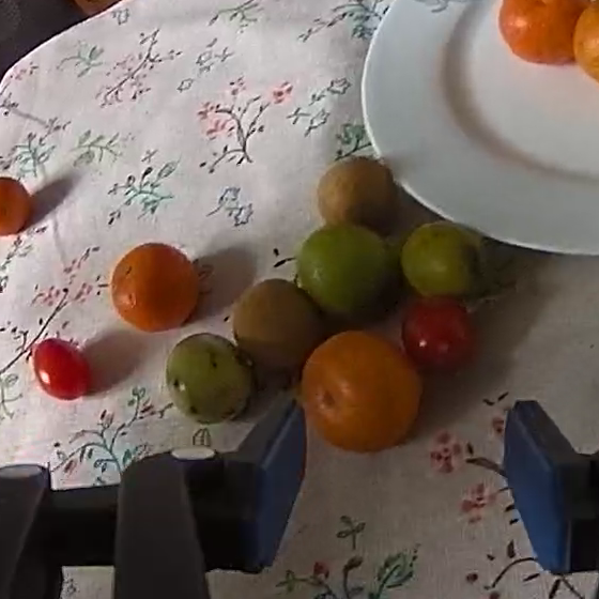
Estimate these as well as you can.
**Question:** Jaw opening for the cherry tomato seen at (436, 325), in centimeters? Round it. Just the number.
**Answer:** 2

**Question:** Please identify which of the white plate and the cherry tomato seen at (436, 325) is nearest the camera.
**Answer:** cherry tomato

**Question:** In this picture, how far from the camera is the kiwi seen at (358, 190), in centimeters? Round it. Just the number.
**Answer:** 25

